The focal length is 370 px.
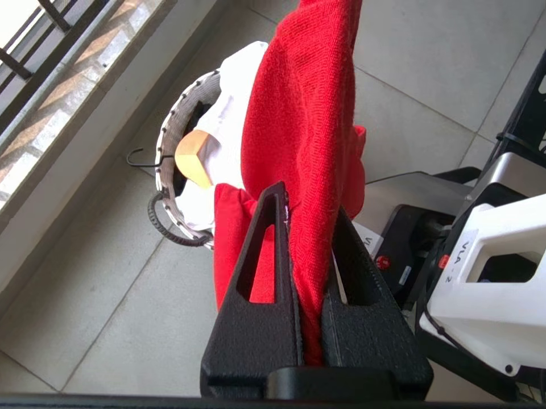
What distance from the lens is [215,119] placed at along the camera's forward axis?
0.756 metres

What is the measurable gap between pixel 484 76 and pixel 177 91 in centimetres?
92.7

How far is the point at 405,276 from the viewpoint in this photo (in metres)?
0.770

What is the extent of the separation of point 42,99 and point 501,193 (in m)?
0.901

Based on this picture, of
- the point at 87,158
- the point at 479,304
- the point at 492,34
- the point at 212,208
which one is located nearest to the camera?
the point at 479,304

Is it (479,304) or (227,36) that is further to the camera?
(227,36)

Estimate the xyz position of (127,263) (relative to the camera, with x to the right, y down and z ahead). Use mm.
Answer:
(-408, 165, 1018)

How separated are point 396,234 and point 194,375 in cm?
63.0

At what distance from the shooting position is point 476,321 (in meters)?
0.391

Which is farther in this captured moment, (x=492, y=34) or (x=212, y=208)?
(x=492, y=34)

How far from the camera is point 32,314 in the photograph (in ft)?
3.241

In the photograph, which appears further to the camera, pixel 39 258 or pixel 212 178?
pixel 39 258

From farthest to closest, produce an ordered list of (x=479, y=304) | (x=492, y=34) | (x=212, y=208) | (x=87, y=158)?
(x=492, y=34) → (x=87, y=158) → (x=212, y=208) → (x=479, y=304)

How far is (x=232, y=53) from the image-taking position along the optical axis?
1.159m

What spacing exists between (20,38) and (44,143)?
215mm

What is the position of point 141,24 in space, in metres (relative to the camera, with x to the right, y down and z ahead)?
(-0.308, -0.421, 0.856)

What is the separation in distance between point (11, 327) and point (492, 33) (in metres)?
1.644

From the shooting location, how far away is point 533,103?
55.9 centimetres

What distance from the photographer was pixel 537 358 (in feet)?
1.277

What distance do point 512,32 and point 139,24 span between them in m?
1.090

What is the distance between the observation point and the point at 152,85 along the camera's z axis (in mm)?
1009

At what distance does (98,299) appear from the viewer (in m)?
0.999

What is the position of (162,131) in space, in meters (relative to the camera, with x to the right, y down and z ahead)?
(-0.223, -0.147, 0.743)
